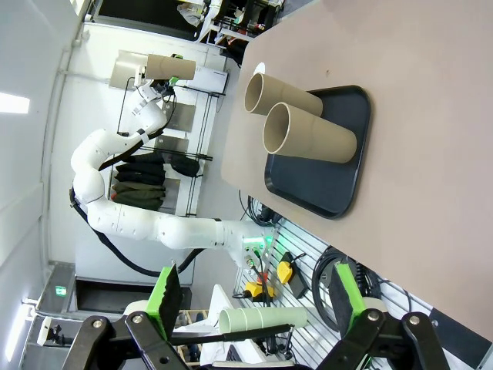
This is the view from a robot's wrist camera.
Does the tan tumbler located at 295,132 measure under 6 cm across?
=> No
Measured from the camera's view, what's the offset of the tan tumbler located at 295,132 from the black tray located at 320,186 in left/right, up/down and forward/back? (in cm) Positive means left and up and forward.
=> 8.1, 7.9, -15.8
